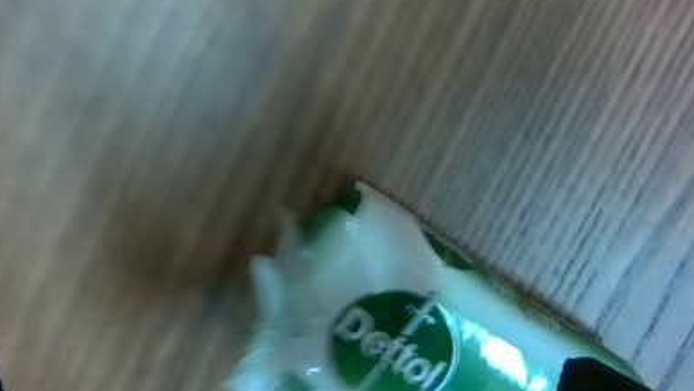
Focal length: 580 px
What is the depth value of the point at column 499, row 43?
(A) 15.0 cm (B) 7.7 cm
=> (A) 15.0 cm
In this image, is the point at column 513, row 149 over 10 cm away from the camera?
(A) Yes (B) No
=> (A) Yes
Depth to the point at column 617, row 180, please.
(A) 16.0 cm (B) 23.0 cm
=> (A) 16.0 cm
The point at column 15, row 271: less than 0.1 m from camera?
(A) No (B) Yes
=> (A) No
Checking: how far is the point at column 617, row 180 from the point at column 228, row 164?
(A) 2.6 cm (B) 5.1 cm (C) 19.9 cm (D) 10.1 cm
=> (D) 10.1 cm
